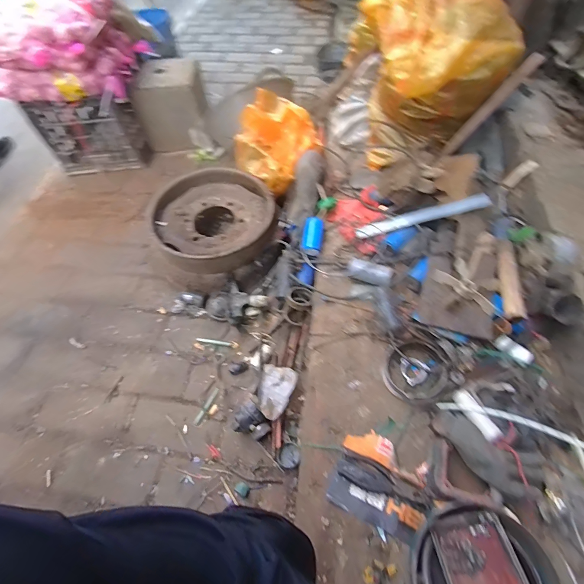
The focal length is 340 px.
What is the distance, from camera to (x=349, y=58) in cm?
131.0

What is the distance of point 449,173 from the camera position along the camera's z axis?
93.4 cm

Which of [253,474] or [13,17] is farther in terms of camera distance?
[13,17]

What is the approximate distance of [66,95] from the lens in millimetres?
1237

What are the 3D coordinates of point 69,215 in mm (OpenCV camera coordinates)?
(-887, -304, 1362)

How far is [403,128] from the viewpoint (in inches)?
41.25

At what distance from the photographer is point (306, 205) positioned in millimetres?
1072

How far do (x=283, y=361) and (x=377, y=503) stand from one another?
422mm

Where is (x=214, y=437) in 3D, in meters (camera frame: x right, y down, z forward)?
(-0.193, 0.363, 0.851)

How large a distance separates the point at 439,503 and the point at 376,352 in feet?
1.00

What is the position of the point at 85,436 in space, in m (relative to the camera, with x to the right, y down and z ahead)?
(-0.536, 0.374, 0.888)

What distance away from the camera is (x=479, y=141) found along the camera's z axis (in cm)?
104.9

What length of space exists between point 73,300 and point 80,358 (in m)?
0.23

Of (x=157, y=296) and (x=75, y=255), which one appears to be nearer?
(x=157, y=296)

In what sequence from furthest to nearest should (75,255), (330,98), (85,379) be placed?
(330,98)
(75,255)
(85,379)

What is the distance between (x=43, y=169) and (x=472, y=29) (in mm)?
1745

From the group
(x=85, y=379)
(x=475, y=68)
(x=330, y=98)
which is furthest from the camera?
(x=330, y=98)

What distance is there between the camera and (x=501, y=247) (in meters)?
0.83

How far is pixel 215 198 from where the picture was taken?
3.898 feet

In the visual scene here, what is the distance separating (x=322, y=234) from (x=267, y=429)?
55.4 centimetres

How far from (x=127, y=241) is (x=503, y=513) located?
4.247ft

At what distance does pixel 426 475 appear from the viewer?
0.63 metres

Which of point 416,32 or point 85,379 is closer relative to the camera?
point 416,32
